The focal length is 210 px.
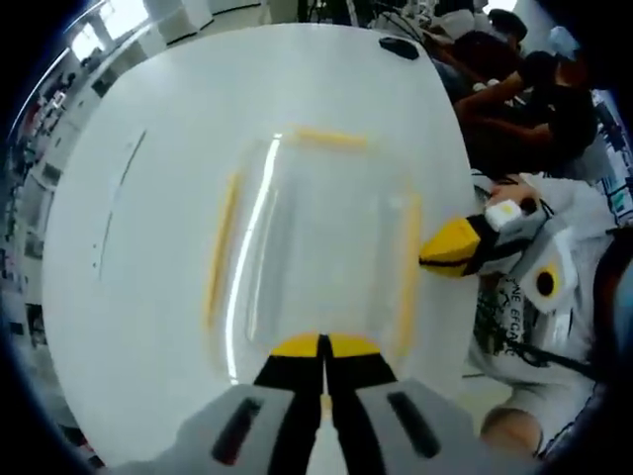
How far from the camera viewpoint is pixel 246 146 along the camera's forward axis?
236 mm

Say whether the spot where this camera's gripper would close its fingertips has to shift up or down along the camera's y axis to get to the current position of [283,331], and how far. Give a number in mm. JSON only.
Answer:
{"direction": "down", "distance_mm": 43}

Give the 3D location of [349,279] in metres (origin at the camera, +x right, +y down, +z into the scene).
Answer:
(0.029, 0.042, 0.204)

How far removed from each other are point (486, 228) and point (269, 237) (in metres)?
0.20

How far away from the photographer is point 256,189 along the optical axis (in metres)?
0.22

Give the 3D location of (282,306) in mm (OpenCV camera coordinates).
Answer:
(-38, 68, 197)

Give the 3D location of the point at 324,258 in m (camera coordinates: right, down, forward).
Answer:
(0.004, 0.021, 0.208)

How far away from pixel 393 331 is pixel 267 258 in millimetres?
151

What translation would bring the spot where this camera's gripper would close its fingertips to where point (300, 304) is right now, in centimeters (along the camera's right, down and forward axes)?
(-1.7, 1.6, 7.4)

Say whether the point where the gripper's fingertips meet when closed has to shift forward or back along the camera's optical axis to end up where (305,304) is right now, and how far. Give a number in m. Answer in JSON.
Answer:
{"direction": "forward", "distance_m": 0.074}

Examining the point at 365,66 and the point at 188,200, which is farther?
the point at 365,66

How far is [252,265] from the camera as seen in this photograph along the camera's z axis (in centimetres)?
20.5

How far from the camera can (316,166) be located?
0.757 ft

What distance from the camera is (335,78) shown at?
272 mm

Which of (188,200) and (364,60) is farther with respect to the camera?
(364,60)

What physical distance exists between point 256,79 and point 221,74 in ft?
0.32

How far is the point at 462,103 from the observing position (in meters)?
0.59

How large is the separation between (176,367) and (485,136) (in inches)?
40.40

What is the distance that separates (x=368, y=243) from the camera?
213 millimetres

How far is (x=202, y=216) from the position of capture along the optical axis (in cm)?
21.5

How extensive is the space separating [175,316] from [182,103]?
361mm

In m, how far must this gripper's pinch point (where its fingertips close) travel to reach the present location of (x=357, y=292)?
0.09

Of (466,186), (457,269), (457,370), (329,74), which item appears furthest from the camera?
(329,74)

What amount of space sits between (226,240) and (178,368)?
0.18 metres

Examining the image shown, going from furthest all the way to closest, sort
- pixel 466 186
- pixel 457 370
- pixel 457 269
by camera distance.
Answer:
pixel 466 186
pixel 457 370
pixel 457 269

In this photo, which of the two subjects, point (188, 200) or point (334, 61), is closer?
point (188, 200)

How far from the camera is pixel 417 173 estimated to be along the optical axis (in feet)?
0.77
